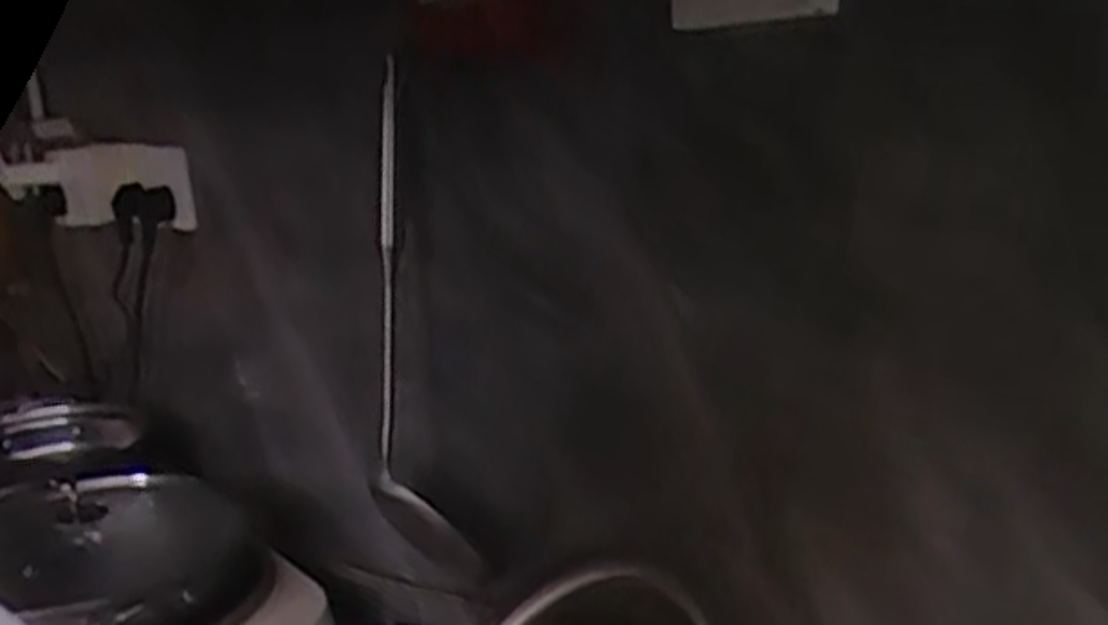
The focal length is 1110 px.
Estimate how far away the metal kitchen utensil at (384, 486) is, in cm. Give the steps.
Edge pixels: (387, 55), (483, 579)
True size ~ 35.5 cm
Apparent size = sqrt((483 - 387)**2 + (579 - 55)**2) = 533 px
Depth = focal length * true size / apparent size = 1110 * 35.5 / 533 = 73.9 cm
